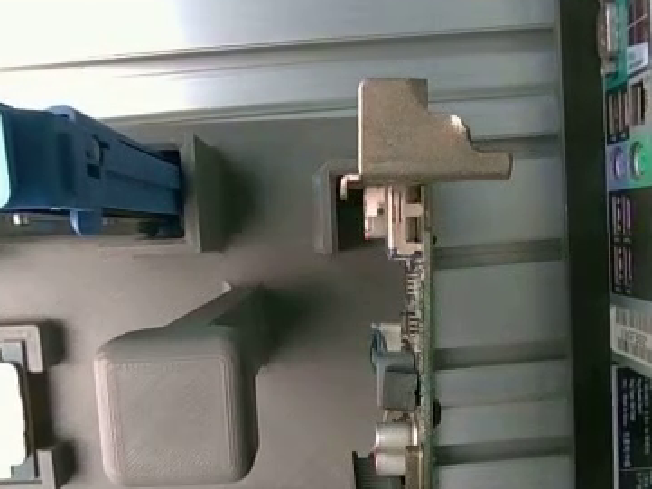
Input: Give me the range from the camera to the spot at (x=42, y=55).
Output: The depth is 10.9 inches.
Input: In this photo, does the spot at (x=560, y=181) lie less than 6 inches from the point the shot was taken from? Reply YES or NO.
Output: NO
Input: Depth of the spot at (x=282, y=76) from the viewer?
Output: Around 10.8 inches.
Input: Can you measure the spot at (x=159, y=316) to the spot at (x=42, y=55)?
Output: Roughly 4.2 inches in a straight line.
